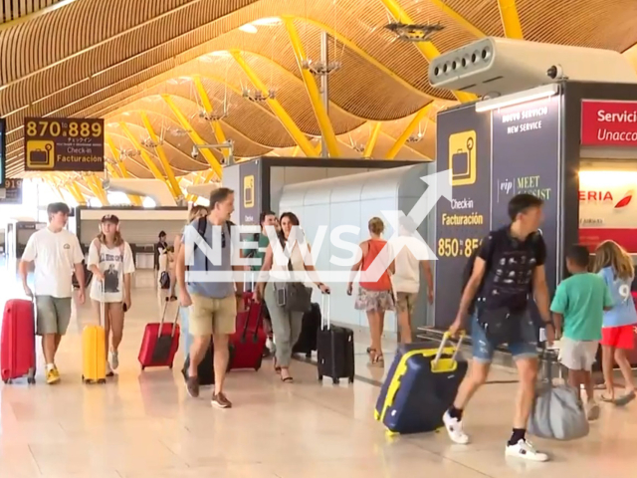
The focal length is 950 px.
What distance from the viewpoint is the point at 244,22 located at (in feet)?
99.2

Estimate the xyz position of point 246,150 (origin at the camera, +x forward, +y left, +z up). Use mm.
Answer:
(57844, 4407, 5380)

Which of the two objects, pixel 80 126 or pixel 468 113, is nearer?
pixel 468 113

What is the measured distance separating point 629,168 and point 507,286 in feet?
13.9

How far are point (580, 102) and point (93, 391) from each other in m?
5.28

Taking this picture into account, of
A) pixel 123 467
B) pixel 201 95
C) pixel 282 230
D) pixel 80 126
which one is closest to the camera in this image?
pixel 123 467

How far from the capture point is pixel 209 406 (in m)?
7.75

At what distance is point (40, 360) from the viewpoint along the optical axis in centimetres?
1066

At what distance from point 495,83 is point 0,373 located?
5775 mm

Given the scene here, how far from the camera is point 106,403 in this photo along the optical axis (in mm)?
7930

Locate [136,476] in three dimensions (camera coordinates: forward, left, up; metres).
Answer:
(5.48, 1.05, -1.37)

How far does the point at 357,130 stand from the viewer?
2299 inches

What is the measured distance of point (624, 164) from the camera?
941 centimetres

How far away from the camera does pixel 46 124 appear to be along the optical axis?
25312 mm

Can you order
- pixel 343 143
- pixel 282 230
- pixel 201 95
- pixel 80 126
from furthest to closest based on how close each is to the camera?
pixel 343 143, pixel 201 95, pixel 80 126, pixel 282 230

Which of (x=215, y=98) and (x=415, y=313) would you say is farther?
(x=215, y=98)

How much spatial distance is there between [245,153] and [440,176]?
155 feet

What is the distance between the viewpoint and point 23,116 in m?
33.4

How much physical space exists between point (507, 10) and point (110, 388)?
1713 cm

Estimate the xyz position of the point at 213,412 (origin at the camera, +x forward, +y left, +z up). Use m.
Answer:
(7.48, 0.83, -1.37)

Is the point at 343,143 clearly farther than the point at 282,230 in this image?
Yes

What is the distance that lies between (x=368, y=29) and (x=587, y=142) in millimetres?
23246

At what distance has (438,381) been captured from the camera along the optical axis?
6.40m
